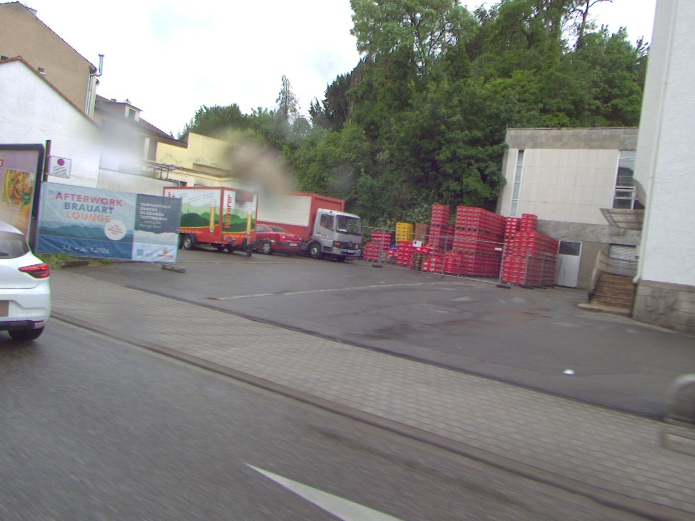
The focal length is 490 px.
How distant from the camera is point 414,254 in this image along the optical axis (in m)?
28.7

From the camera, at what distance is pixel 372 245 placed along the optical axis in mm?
31898

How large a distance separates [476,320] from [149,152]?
165 feet

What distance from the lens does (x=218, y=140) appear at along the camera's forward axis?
57.7m

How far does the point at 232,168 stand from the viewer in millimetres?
58740

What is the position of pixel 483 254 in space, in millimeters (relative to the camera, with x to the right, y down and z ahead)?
(9150, -434, 32670)

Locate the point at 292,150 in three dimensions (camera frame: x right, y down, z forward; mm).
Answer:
(-5787, -11240, 52665)

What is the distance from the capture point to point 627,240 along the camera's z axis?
3217 cm

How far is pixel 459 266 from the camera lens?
29469 mm

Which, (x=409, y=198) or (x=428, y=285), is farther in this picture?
(x=409, y=198)

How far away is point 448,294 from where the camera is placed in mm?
16203

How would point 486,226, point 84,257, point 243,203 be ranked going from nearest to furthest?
point 84,257, point 243,203, point 486,226

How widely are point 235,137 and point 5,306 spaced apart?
59.1m

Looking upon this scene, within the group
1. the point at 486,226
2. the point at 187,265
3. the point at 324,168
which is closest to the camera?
the point at 187,265

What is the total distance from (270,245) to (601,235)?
910 inches

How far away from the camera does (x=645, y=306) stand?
14133mm

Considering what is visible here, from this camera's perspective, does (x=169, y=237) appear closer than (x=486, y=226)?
Yes

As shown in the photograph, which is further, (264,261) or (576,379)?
(264,261)

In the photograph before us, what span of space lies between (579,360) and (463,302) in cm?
642

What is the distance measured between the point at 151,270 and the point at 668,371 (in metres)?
12.2

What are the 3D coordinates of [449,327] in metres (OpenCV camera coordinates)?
(2.09, 1.31, 9.93)

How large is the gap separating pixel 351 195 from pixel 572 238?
680 inches

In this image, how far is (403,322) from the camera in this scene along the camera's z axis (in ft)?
33.2
